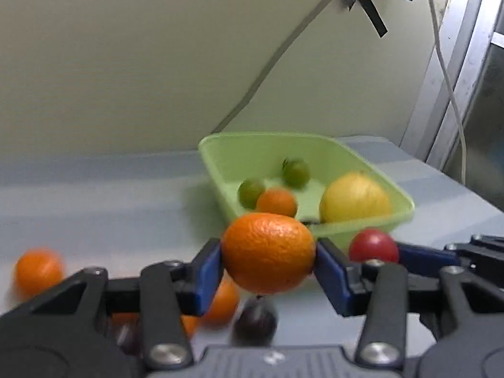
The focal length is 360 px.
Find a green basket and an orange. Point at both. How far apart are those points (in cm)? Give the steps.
Green basket: at (234, 157), depth ≈ 39.5 cm
Orange: at (269, 253), depth ≈ 13.2 cm
Difference across the image ≈ 5.8 cm
Depth difference = 39.5 - 13.2 = 26.3 cm
Straight-line distance = √(difference across the image² + depth difference²) = √(5.8² + 26.3²) = 26.9 cm
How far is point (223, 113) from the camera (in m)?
0.480
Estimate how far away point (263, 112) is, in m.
0.511
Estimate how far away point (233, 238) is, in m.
0.139
